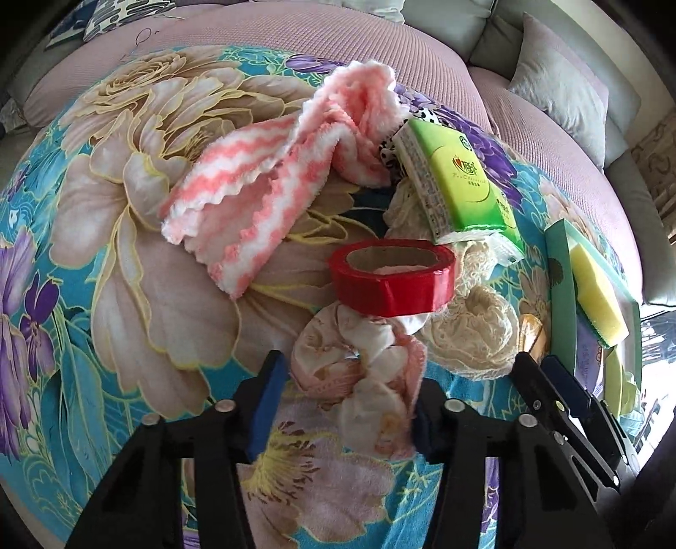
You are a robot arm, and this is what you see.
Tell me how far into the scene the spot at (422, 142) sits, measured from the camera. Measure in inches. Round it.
4 inches
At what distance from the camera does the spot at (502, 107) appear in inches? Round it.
14 inches
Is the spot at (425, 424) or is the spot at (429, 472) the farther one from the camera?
the spot at (429, 472)
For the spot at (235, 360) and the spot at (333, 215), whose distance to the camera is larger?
the spot at (333, 215)
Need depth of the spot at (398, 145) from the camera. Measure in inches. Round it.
4 inches
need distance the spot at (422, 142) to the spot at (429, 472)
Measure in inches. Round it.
7 inches
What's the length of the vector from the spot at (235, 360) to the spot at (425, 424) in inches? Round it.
4 inches
